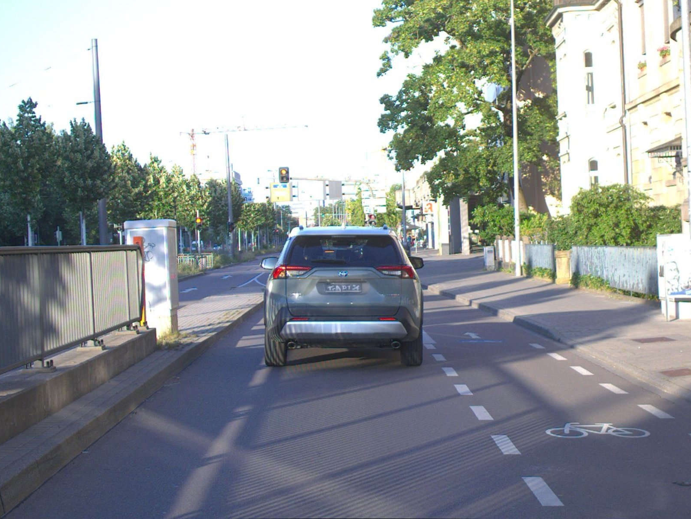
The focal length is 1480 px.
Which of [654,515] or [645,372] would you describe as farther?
[645,372]

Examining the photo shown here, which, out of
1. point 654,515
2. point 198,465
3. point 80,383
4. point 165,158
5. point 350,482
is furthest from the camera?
point 165,158

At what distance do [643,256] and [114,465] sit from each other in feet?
69.7

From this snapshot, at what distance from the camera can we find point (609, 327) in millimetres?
23971

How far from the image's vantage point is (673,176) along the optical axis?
44.7 meters

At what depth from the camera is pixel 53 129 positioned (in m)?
46.3

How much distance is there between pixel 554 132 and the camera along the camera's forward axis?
6524 cm

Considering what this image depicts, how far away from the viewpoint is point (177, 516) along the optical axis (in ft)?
27.5

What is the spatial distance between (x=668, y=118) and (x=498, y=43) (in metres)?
18.6

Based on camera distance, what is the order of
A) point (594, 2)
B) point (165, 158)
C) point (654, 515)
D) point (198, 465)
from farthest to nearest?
point (165, 158)
point (594, 2)
point (198, 465)
point (654, 515)

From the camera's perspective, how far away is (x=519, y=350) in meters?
21.0

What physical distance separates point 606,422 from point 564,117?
54.4m

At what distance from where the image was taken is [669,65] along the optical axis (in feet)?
147

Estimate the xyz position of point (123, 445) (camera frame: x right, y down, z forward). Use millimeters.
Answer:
(-1686, 1400, 11250)

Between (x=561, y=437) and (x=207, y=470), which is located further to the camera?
(x=561, y=437)

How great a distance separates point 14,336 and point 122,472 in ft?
4.78

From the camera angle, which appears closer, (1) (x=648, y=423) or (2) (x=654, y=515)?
(2) (x=654, y=515)

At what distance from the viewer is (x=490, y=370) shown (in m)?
17.7

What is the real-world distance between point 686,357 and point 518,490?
29.8 ft

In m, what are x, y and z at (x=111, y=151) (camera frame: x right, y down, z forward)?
(-8.77, -4.02, 55.50)

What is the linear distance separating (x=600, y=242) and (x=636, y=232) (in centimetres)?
117

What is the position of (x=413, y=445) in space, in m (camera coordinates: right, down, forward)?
(0.52, 1.40, 11.22)

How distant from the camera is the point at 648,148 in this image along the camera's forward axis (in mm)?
48394
